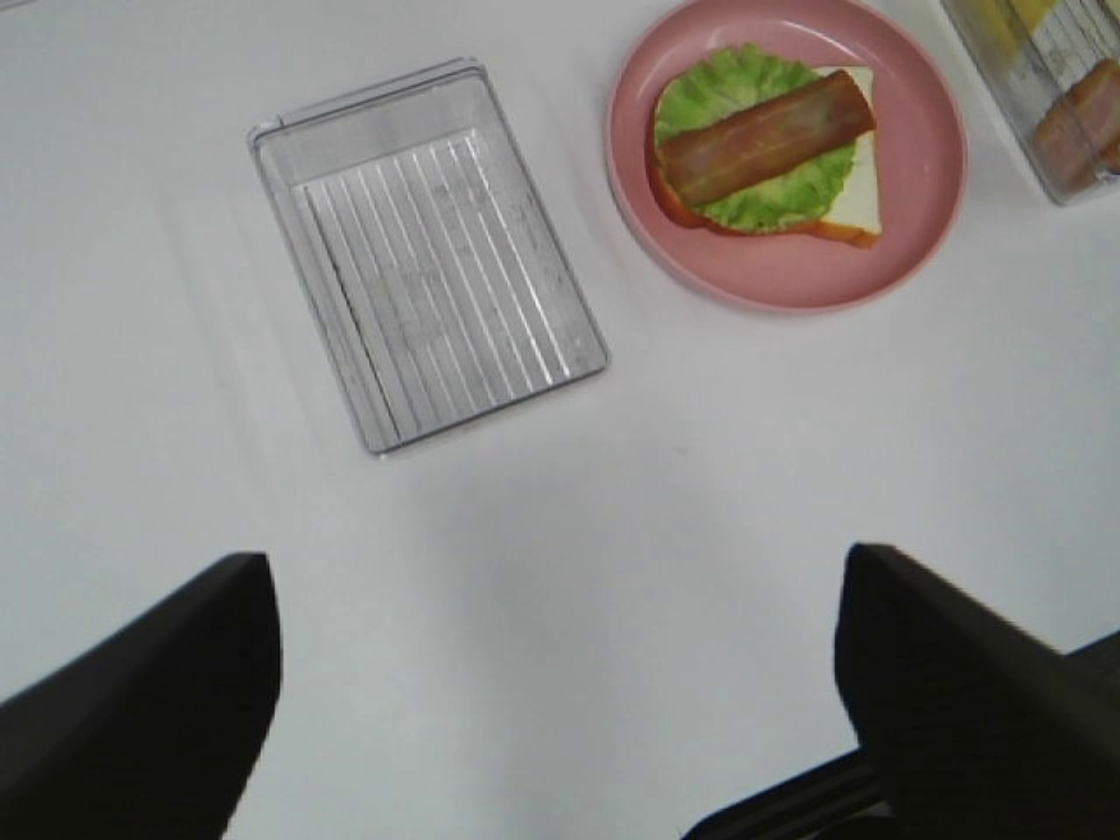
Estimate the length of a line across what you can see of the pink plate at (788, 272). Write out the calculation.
Real span ≈ 20.5 cm
Edge pixels: (608, 154), (965, 154)
Span in pixels = 965 − 608 = 357 px
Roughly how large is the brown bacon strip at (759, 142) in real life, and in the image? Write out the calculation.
Real span ≈ 12.7 cm
Edge pixels: (667, 179), (866, 100)
Span in pixels = √((866 − 667)² + (179 − 100)²) = 214 px
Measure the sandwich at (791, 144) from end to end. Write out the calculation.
Real span ≈ 13.3 cm
Edge pixels: (647, 130), (874, 152)
Span in pixels = √((874 − 647)² + (152 − 130)²) = 228 px
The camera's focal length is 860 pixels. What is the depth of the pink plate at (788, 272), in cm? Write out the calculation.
Distance = focal length × real span ÷ span in pixels = 860 × 20.5 ÷ 357 = 49.4 cm
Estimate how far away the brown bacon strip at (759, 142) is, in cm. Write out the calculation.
Distance = focal length × real span ÷ span in pixels = 860 × 12.7 ÷ 214 = 51.0 cm
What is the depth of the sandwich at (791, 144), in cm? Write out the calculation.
Distance = focal length × real span ÷ span in pixels = 860 × 13.3 ÷ 228 = 50.2 cm
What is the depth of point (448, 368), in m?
0.484
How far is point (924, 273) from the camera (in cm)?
51.7
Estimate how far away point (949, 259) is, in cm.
52.0
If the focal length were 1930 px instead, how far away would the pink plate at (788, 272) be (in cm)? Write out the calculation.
Distance = focal length × real span ÷ span in pixels = 1930 × 20.5 ÷ 357 = 110.8 cm
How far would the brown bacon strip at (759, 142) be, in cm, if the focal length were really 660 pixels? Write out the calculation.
Distance = focal length × real span ÷ span in pixels = 660 × 12.7 ÷ 214 = 39.2 cm
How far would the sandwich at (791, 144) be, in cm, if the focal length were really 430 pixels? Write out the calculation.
Distance = focal length × real span ÷ span in pixels = 430 × 13.3 ÷ 228 = 25.1 cm
